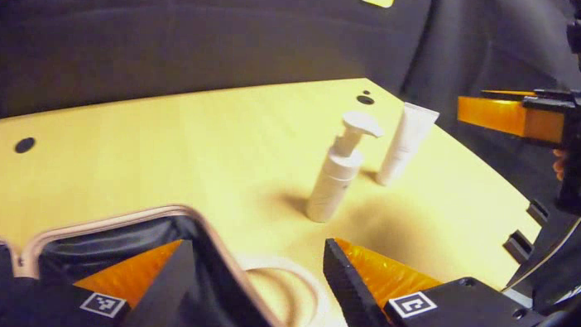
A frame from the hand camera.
**Guess how far the surface at x=269, y=122 is from the lens. Tell me briefly.**
Relative to the camera, the surface at x=269, y=122 sits at a depth of 54.4 cm.

**Guess how far the surface at x=359, y=131 is from the lens. Tell me briefly.**
Relative to the camera, the surface at x=359, y=131 sits at a depth of 27.8 cm.

**Guess how far the surface at x=95, y=285 is from the lens. Tell me briefly.**
Relative to the camera, the surface at x=95, y=285 sits at a depth of 7.9 cm.

**Guess how far the surface at x=138, y=172 is from the lens. Tell me briefly.**
Relative to the camera, the surface at x=138, y=172 sits at a depth of 37.6 cm.

